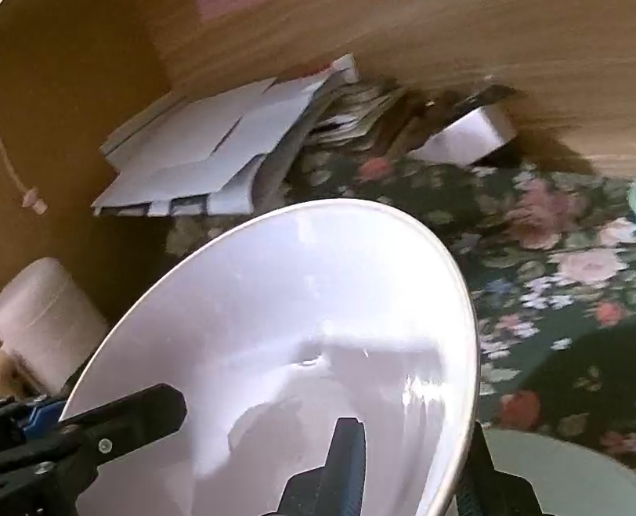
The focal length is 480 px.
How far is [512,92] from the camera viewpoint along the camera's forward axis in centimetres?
34.9

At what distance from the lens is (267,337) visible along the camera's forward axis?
183mm

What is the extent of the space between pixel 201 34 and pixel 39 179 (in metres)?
0.216

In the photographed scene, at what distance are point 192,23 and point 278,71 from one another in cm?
11.5

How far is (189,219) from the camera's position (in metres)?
0.387

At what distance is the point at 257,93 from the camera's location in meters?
0.398

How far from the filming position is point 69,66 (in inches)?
16.15

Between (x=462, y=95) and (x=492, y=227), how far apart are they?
126 mm

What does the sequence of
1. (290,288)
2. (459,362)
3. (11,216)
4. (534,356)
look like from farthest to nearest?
1. (11,216)
2. (534,356)
3. (290,288)
4. (459,362)

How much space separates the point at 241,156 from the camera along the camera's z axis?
1.055 ft

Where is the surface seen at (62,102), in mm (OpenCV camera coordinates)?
(-251, -155, 407)

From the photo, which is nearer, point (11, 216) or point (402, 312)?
point (402, 312)

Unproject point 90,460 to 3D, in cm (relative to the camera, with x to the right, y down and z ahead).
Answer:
(-7.5, 6.0, 13.2)

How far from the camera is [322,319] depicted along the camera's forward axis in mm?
170

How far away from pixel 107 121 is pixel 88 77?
52 millimetres

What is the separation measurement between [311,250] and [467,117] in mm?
217

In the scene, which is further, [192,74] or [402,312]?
[192,74]

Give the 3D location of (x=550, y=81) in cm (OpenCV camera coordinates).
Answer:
(17.8, -14.8, 33.9)

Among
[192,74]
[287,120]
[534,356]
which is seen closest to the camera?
[534,356]

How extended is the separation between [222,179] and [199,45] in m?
0.249

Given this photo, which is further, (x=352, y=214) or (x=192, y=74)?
(x=192, y=74)

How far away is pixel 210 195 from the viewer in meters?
0.327

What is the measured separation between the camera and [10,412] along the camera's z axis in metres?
0.163
